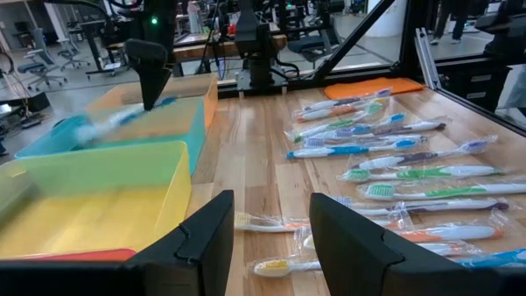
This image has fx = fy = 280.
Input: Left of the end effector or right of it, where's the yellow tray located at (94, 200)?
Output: Left
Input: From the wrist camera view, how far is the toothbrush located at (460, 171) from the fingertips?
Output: 37.9 centimetres
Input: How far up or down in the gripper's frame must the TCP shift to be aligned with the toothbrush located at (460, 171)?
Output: Down by 8.6 centimetres
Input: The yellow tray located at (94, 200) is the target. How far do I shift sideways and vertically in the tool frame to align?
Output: Left by 23.8 centimetres, then down by 14.3 centimetres
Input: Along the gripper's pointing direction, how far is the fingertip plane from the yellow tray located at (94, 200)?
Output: 27.6 centimetres
